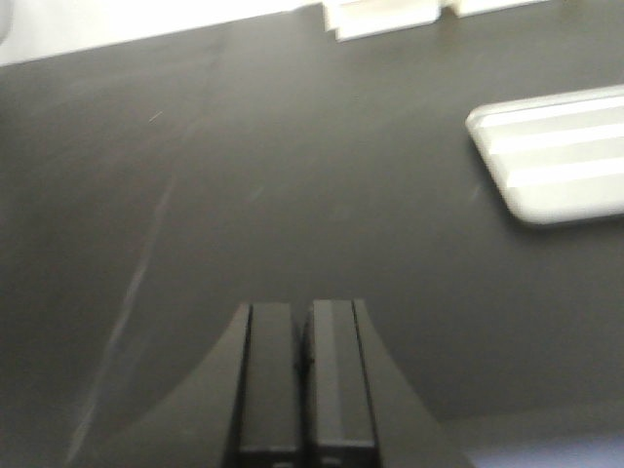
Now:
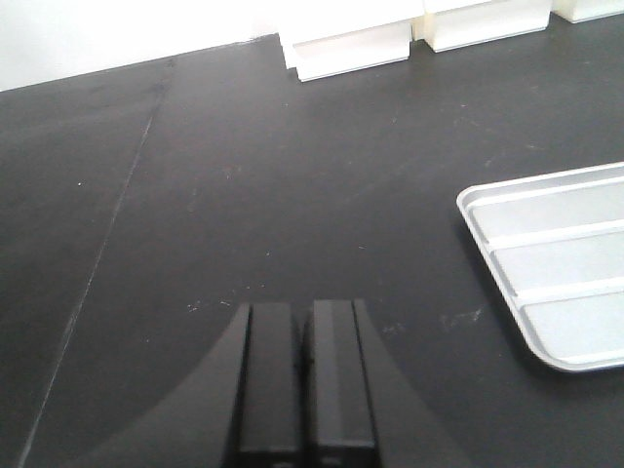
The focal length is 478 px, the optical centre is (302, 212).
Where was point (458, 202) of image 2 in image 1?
[467, 122]
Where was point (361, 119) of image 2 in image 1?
[391, 67]
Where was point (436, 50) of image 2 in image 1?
[460, 15]
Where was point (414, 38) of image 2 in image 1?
[442, 5]
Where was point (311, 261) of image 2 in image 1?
[345, 162]
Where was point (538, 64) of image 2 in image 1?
[548, 25]
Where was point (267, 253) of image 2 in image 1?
[310, 158]
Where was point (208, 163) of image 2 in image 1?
[261, 100]
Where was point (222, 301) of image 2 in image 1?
[276, 187]
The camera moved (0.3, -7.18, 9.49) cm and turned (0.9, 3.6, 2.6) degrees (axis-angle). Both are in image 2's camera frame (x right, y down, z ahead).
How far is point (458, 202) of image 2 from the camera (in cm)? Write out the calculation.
In image 1: (467, 122)
Lens distortion: small
Without the rotation = (467, 122) rotated by (-0.9, -3.6, -2.6) degrees = (430, 125)
Shift in y = 125 − 202 = -77 px
Pixels from centre = 125 − 212 = -87 px
Depth = (focal length × move down − pixels from centre × move ahead) / shift = (478 × (-7.18) − (-87) × 9.49) / (-77) = (-3432.04 − (-825.63)) / (-77) = -2606.41 / (-77) = 33.8 cm
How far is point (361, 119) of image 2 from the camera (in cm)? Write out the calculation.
In image 1: (391, 67)
Lens distortion: small
Without the rotation = (391, 67) rotated by (-0.9, -3.6, -2.6) degrees = (354, 73)
Shift in y = 73 − 119 = -46 px
Pixels from centre = 73 − 212 = -139 px
Depth = (focal length × move down − pixels from centre × move ahead) / shift = (478 × (-7.18) − (-139) × 9.49) / (-46) = (-3432.04 − (-1319.11)) / (-46) = -2112.93 / (-46) = 45.9 cm
